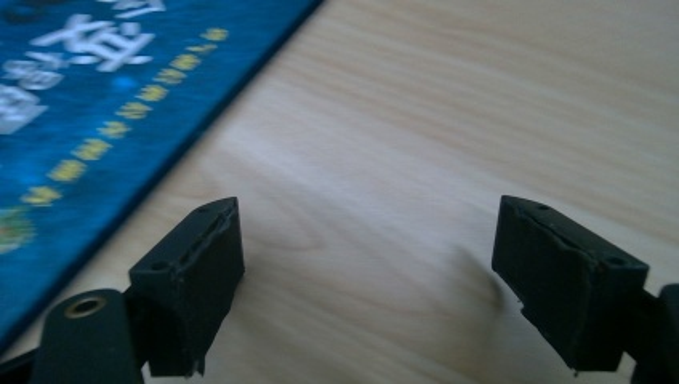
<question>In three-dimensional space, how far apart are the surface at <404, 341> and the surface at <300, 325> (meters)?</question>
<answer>0.029</answer>
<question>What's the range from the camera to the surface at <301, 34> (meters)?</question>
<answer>0.155</answer>
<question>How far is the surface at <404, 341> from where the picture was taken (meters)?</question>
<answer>0.096</answer>
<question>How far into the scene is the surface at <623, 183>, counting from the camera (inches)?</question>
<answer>4.9</answer>
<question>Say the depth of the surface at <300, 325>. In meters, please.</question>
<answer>0.096</answer>
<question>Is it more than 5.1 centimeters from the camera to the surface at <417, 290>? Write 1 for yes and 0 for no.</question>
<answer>1</answer>
